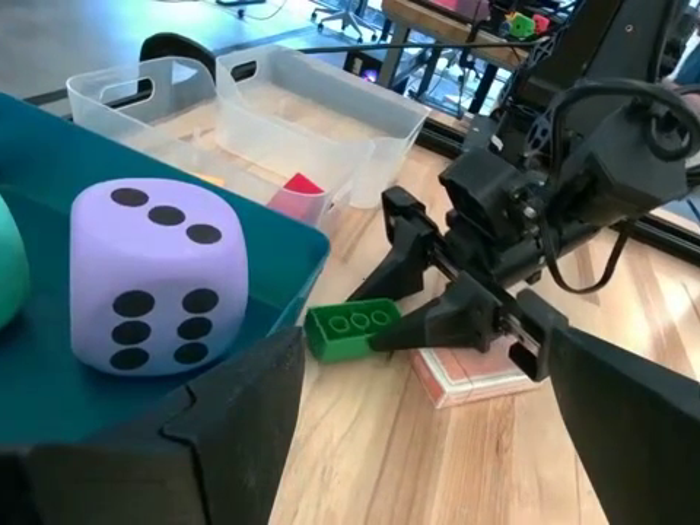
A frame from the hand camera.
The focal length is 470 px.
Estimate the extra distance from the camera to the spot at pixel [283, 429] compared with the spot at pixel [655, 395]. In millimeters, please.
24 millimetres
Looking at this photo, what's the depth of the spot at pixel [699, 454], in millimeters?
59 millimetres
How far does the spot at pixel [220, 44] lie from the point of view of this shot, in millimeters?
3428 millimetres
